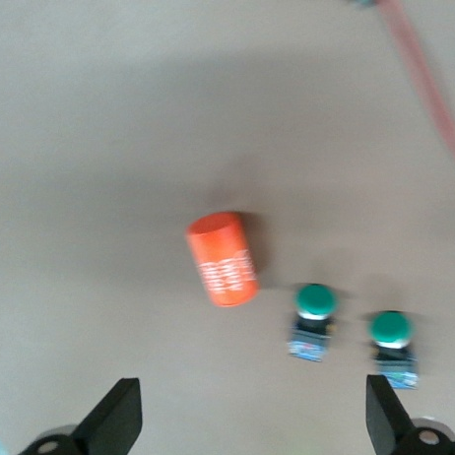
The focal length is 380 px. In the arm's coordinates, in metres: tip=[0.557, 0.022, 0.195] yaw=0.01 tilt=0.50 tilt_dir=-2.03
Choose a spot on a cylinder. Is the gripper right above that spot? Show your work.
Cylinder: at (223, 259)
Spot straight below the gripper: (323, 196)
Offset right in the picture ≈ -0.083 m
Offset up in the picture ≈ -0.051 m
Picture right, in the arm's axes = (cos(yaw), sin(yaw)) = (cos(0.01), sin(0.01)) = (1.000, 0.010)
Picture up, in the arm's axes = (-sin(yaw), cos(yaw)) = (-0.010, 1.000)
Move = offset right × picture right + offset up × picture up = -0.083 × (1.000, 0.010) + (-0.051) × (-0.010, 1.000) = (-0.082, -0.052) m
Target = tip + move = (0.557, 0.022) + (-0.082, -0.052) = (0.475, -0.030) m
Length of the move = √((-0.082)² + (-0.052)²) = 0.097 m
Lined up (within 0.02 m)? 0.097 ≥ 0.02, so no
